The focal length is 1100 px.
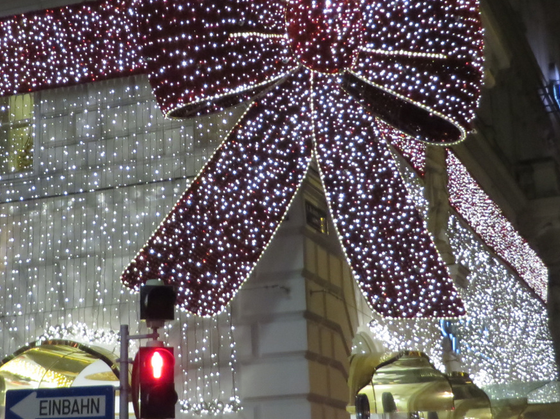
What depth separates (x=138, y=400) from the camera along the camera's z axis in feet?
28.2

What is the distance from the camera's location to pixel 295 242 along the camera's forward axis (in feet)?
39.7

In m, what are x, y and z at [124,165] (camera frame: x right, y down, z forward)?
(-1.84, -0.52, 12.94)

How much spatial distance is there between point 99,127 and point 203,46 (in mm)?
2179

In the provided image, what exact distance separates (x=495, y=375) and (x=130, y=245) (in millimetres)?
10090

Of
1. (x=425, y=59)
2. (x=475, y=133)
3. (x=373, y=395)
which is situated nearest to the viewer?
(x=425, y=59)

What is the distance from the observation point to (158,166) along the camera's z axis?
1280 cm

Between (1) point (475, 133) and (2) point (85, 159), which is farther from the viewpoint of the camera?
(1) point (475, 133)

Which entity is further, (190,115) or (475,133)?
(475,133)

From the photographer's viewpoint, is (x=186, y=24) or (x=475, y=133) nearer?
(x=186, y=24)

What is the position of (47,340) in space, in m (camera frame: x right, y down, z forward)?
(-2.59, 1.46, 12.21)

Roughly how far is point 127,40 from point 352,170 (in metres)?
3.14

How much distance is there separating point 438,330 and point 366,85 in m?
5.82

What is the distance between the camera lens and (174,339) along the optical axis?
12.3 metres

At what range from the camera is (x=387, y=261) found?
12033mm

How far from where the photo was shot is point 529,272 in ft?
81.6

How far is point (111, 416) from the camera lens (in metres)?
8.29

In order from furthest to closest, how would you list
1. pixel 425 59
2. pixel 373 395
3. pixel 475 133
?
pixel 475 133 → pixel 373 395 → pixel 425 59

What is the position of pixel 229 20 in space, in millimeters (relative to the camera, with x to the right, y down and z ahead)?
(-535, -2008, 11597)

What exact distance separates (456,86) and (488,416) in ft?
19.6

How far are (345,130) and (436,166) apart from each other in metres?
4.43

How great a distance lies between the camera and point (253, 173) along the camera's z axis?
11904mm

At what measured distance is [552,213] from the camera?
81.4 feet
